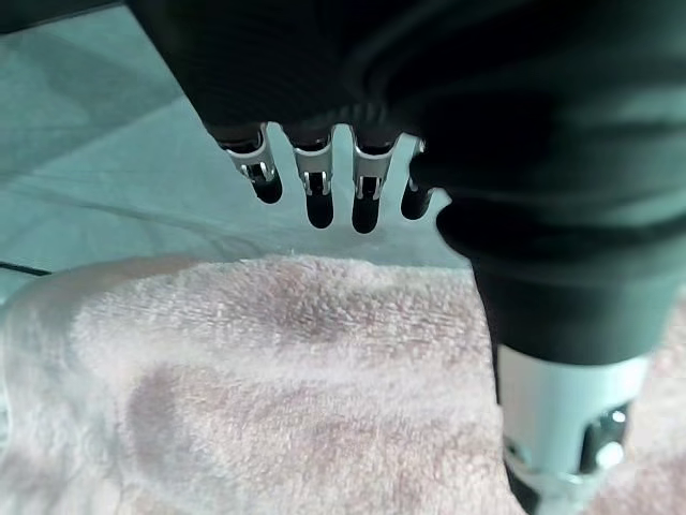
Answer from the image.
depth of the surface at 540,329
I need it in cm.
6.2
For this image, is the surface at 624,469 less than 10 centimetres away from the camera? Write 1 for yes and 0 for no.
0
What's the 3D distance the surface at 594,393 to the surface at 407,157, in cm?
18.0
